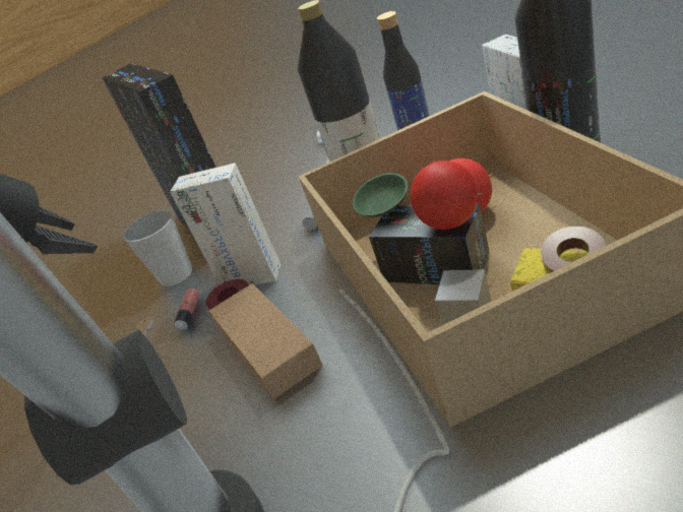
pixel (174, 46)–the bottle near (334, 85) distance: 183.1 cm
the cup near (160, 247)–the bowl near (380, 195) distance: 34.9 cm
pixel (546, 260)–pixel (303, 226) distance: 43.2 cm
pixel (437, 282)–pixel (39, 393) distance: 49.6 cm
